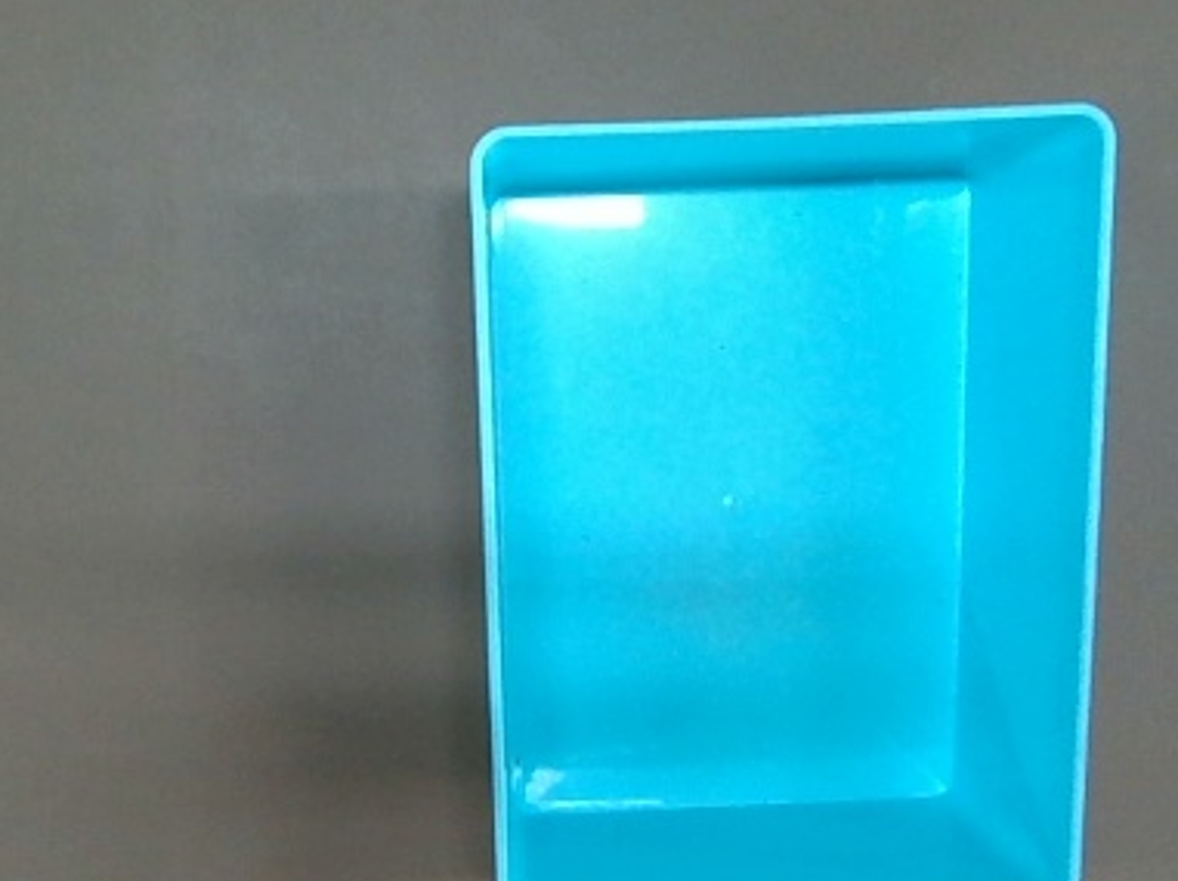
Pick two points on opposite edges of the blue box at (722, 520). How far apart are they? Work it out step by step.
Physical span ≈ 25.4 cm
Endpoints: (487, 530), (1096, 506)
Apparent span = sqrt((1096 - 487)^2 + (530 - 506)^2) = 609 px
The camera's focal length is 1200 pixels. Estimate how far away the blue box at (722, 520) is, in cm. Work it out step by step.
Depth = focal length * physical span / apparent span = 1200 * 25.4 / 609 = 50.0 cm
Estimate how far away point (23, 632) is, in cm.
57.4
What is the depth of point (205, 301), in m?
0.549
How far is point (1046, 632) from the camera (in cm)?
49.3
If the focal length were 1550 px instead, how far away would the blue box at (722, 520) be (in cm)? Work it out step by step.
Depth = focal length * physical span / apparent span = 1550 * 25.4 / 609 = 64.6 cm
